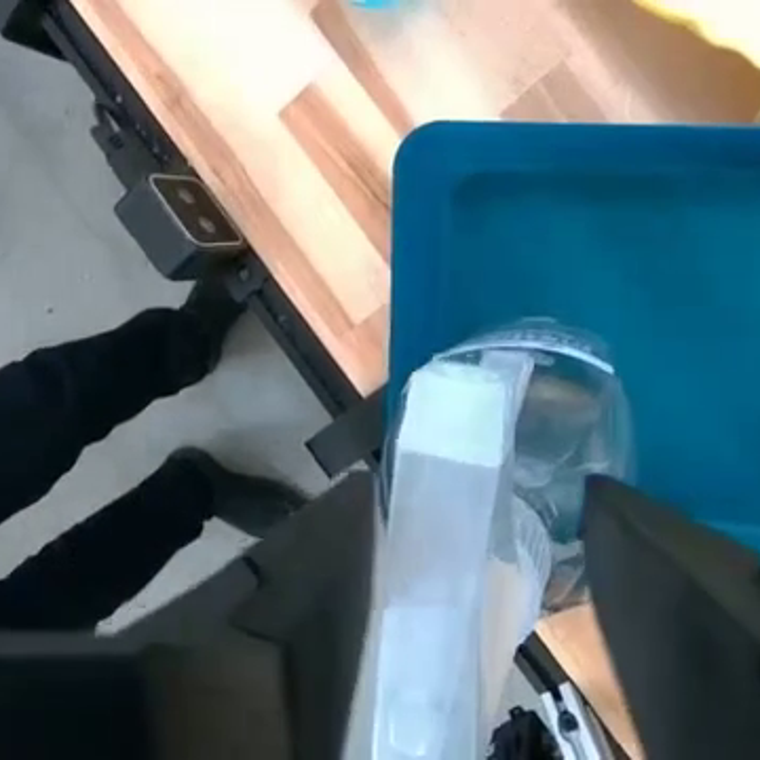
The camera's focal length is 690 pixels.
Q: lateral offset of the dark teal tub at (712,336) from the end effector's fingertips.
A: 12.9 centimeters to the right
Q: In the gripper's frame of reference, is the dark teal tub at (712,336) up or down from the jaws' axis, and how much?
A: 3.7 centimeters down
